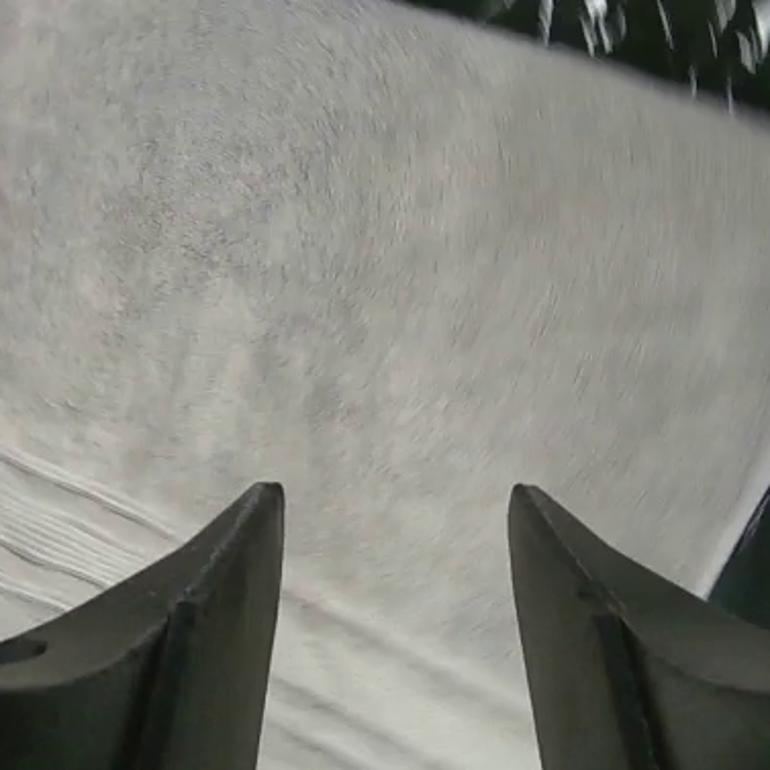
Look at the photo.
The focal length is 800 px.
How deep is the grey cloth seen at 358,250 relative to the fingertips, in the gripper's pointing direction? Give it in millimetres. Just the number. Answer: 161
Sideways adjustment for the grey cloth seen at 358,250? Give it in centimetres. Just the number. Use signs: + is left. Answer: 1.5
